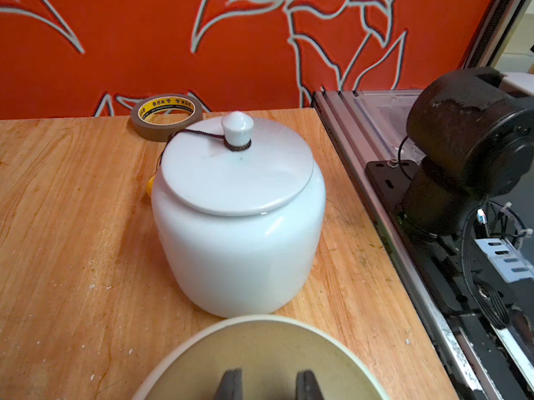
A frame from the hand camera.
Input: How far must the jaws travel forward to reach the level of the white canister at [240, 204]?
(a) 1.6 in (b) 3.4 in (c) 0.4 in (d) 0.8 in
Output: (b) 3.4 in
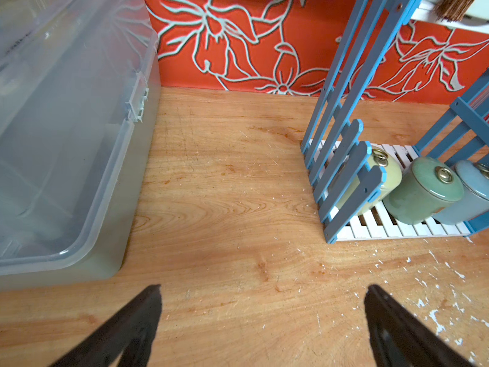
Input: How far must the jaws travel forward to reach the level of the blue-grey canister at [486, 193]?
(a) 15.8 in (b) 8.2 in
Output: (b) 8.2 in
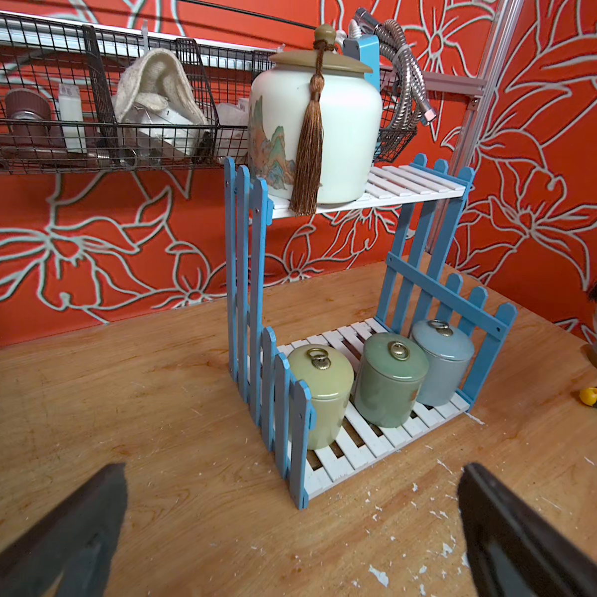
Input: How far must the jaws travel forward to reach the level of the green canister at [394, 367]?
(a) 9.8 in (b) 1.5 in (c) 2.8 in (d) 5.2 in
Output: (a) 9.8 in
